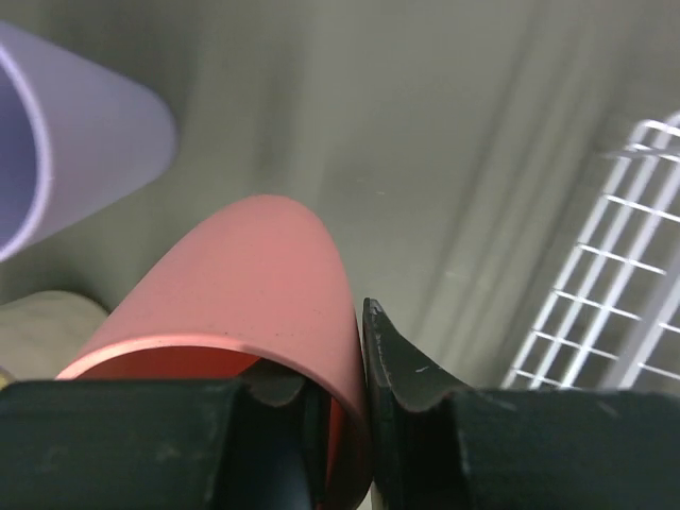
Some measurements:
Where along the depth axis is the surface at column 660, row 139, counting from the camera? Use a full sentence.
Along the camera's viewing axis, the surface at column 660, row 139 is 23.5 cm out.

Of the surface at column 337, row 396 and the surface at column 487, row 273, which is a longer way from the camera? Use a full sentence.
Depth comparison of the surface at column 337, row 396 and the surface at column 487, row 273: the farther is the surface at column 487, row 273.

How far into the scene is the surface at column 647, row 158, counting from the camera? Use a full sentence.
The distance between the camera and the surface at column 647, row 158 comes out to 23.9 cm.

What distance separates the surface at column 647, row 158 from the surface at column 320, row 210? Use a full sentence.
The distance from the surface at column 647, row 158 to the surface at column 320, row 210 is 19.4 cm.

